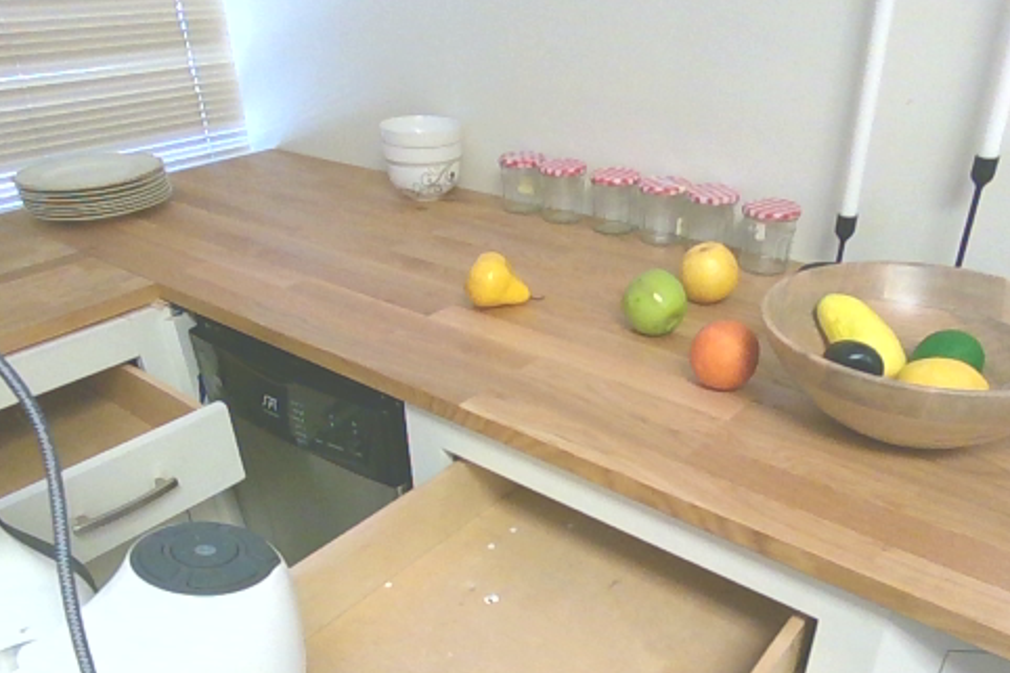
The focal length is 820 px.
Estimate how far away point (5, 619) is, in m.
0.401
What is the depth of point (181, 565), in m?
0.393
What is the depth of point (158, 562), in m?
0.392
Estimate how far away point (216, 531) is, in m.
0.427
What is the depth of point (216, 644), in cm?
39.2
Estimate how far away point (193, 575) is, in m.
0.389
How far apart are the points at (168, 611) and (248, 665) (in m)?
0.050
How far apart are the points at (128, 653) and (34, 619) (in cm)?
6.8
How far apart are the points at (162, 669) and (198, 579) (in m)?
0.044
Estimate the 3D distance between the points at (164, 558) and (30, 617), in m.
0.078
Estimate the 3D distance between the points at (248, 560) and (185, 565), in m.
0.029
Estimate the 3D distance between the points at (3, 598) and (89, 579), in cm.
6.5
